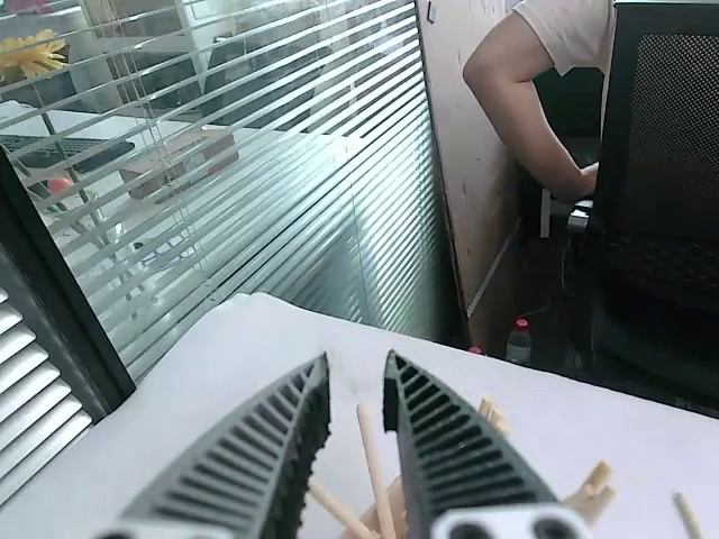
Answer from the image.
Query: I want the depth gap: how far behind the surface at column 225, row 92 is the surface at column 437, row 213?
Result: 0.546 metres.
Query: Give me the range from the camera to the surface at column 93, row 207.
Result: 0.468 metres.
Query: For this image, determine the depth of the surface at column 701, row 38.
Result: 0.550 metres.
Query: Quick one: depth of the surface at column 226, row 138?
Result: 0.597 metres.
Query: Give me the range from the camera to the surface at column 690, row 137.
Result: 0.615 metres.
Query: What distance separates the surface at column 324, row 177 from the camera?
Result: 0.772 metres.
Query: Please give distance of the surface at column 225, row 92 from the surface at column 324, row 177.
Result: 0.223 metres.
